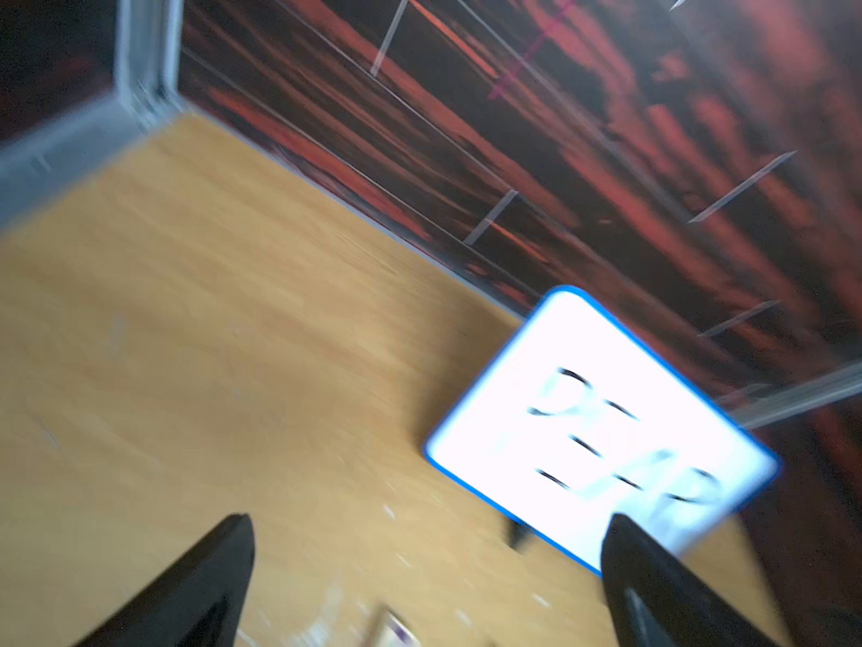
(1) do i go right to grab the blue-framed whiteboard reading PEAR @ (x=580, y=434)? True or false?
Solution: true
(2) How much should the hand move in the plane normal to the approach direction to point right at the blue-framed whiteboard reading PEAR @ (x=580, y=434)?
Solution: 159mm to the right / 155mm down
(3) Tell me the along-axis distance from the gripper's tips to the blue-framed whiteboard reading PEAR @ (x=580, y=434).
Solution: 201mm
